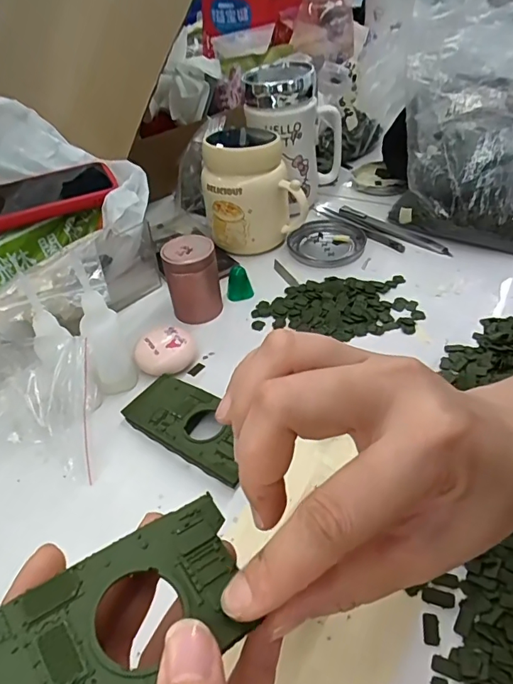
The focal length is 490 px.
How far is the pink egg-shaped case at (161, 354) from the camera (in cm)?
38.9
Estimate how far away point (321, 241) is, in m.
0.50
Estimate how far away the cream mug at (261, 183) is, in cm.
50.0
